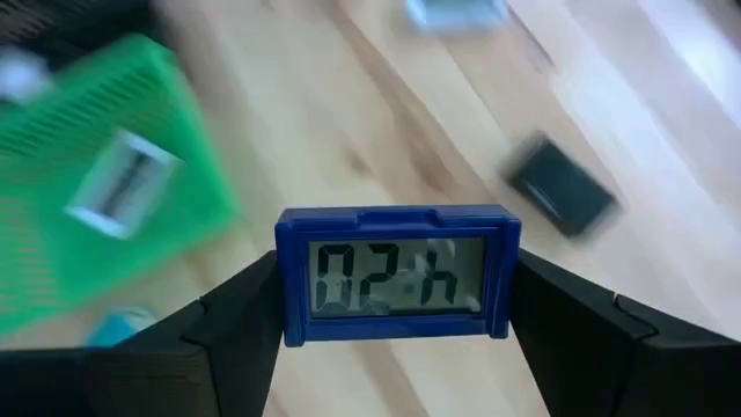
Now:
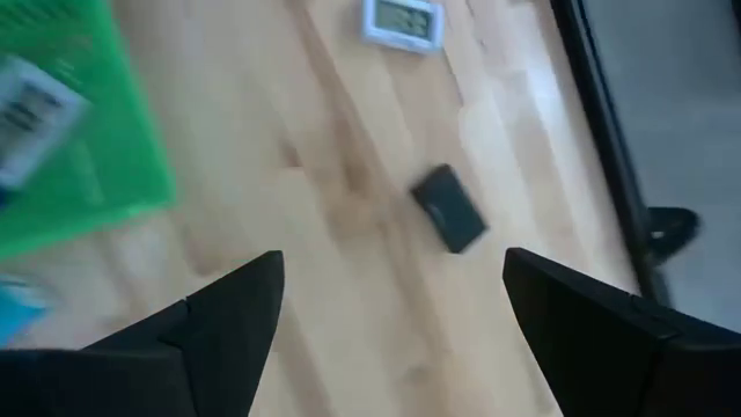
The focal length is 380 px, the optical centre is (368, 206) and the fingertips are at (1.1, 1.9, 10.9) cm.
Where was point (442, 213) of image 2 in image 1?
[548, 194]
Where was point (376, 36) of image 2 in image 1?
[430, 24]
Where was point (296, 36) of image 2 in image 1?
[350, 50]
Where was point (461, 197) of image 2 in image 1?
[571, 172]
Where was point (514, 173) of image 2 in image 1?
[650, 131]
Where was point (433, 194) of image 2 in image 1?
[532, 174]
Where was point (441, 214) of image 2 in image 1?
[547, 195]
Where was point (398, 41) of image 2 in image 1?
[456, 22]
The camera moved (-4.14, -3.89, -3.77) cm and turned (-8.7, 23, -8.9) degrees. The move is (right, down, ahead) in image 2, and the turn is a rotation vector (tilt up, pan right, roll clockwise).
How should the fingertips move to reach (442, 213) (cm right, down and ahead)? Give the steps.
Match in image 1: (548, 194)
Lens distortion: small
Without the rotation = (548, 194) rotated by (8.7, -23, 8.9) degrees = (389, 154)
Shift in y = 154 - 213 = -59 px
Pixels from centre = 154 - 206 = -52 px
Depth = (focal length · move down - pixels from centre · move ahead) / shift = (380 · (-3.89) - (-52) · (-3.77)) / (-59) = (-1478.2 - 196.04) / (-59) = -1674.24 / (-59) = 28.4 cm
Right of the camera = (x - centre x) · depth / focal length = (442 - 368) · 28.4 / 380 = 5.5 cm
Down from the camera = (y - centre y) · depth / focal length = (213 - 206) · 28.4 / 380 = 0.5 cm
From the fingertips = (right, down, depth) - fingertips = (5.5, 0.5, 28.4) - (1.1, 1.9, 10.9) = (4.4, -1.4, 17.5) cm
If I closed now, would that point be between the fingertips? no
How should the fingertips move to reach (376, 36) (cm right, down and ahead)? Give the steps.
Match in image 1: (430, 24)
Lens distortion: small
Without the rotation = (430, 24) rotated by (8.7, -23, 8.9) degrees = (309, -53)
Shift in y = -53 - 36 = -89 px
Pixels from centre = -53 - 206 = -259 px
Depth = (focal length · move down - pixels from centre · move ahead) / shift = (380 · (-3.89) - (-259) · (-3.77)) / (-89) = (-1478.2 - 976.43) / (-89) = -2454.63 / (-89) = 27.6 cm
Right of the camera = (x - centre x) · depth / focal length = (376 - 368) · 27.6 / 380 = 0.6 cm
Down from the camera = (y - centre y) · depth / focal length = (36 - 206) · 27.6 / 380 = -12.3 cm
From the fingertips = (right, down, depth) - fingertips = (0.6, -12.3, 27.6) - (1.1, 1.9, 10.9) = (-0.5, -14.2, 16.7) cm
If I closed now, would that point be between the fingertips? no
